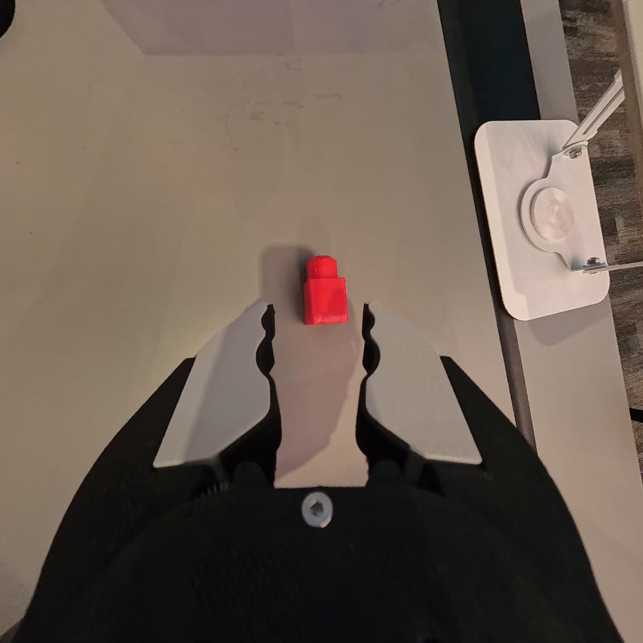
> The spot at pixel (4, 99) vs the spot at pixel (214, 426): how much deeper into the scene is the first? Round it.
5 inches
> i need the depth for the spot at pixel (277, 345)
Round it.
10 inches
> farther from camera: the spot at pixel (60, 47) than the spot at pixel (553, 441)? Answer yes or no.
no
